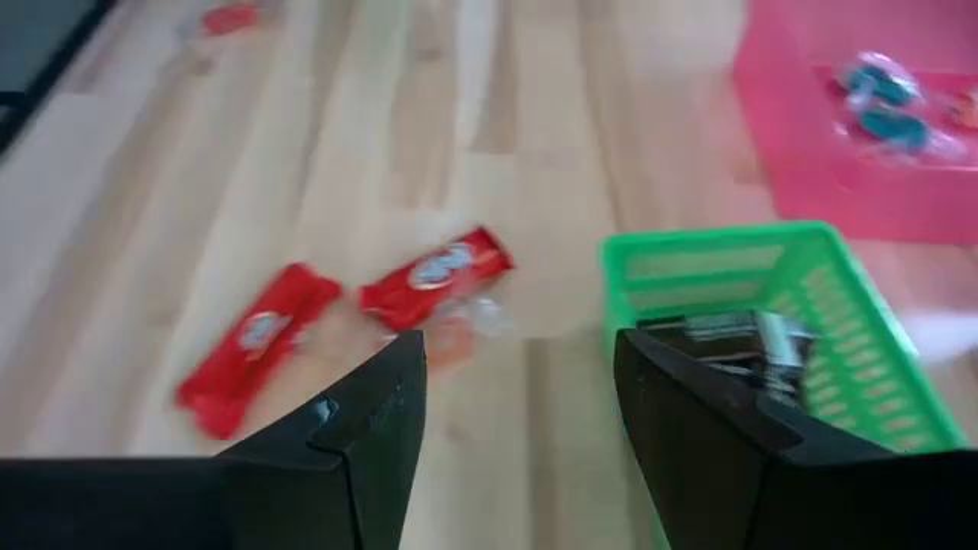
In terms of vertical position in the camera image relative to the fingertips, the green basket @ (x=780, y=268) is further up.
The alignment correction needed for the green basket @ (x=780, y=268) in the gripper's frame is 133 mm to the right and 27 mm down.
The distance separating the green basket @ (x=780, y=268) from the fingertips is 189 mm.
